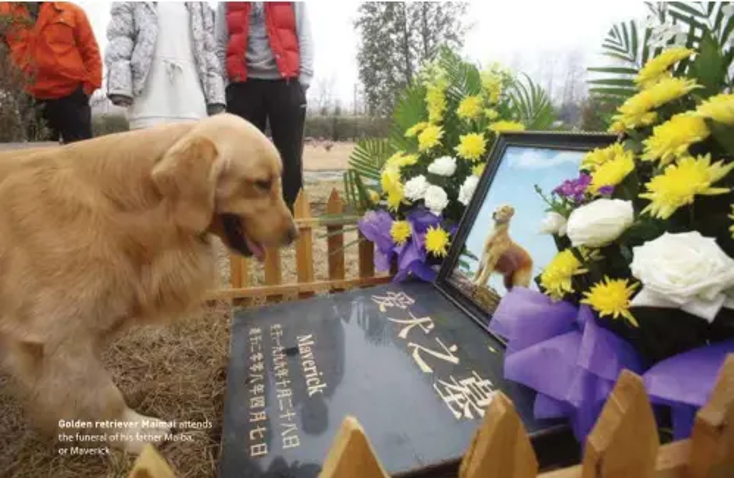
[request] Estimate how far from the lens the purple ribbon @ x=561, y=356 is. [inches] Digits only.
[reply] 46.4
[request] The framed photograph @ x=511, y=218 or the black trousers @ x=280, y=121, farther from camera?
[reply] black trousers
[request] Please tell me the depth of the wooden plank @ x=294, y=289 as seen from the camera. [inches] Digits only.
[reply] 88.2
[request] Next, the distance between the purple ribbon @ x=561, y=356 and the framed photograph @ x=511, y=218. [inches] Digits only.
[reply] 19.6
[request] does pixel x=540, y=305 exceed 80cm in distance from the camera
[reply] Yes
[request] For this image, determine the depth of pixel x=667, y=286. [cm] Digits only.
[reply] 97.6
